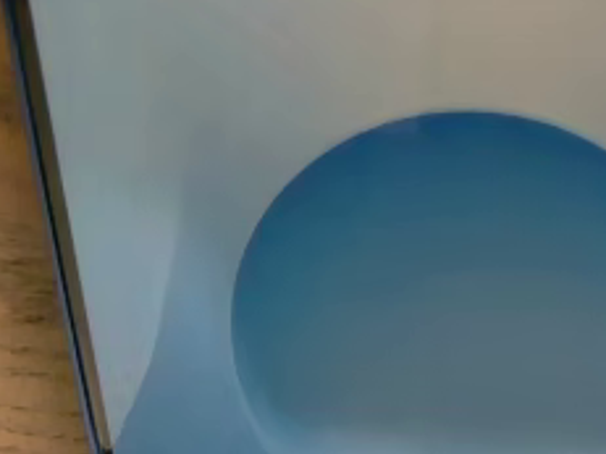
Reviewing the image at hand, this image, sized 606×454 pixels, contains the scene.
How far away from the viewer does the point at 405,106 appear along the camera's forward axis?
0.071 metres

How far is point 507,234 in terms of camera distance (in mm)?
72

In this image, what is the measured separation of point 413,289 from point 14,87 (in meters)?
0.041

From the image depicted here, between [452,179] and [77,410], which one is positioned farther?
[77,410]

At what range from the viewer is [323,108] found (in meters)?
0.072

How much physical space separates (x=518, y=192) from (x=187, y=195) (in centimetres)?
2.9

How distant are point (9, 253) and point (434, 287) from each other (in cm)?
4.4

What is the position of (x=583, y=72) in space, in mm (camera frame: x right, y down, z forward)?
(22, -13, 67)

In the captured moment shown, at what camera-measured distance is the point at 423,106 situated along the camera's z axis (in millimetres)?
70

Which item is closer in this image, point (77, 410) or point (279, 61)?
point (279, 61)

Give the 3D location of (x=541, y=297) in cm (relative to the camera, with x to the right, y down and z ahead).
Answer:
(2.1, 0.6, 7.3)

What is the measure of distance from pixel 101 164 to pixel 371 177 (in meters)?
0.023

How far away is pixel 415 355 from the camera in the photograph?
0.077m

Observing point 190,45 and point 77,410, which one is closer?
point 190,45

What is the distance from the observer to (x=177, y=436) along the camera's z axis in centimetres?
8.5

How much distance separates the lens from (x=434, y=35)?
2.70 inches

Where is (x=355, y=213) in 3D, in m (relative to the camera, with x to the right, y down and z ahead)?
(0.005, -0.001, 0.074)

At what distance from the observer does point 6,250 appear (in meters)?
0.092

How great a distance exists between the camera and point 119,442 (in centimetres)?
8.8

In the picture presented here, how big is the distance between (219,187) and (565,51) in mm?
31
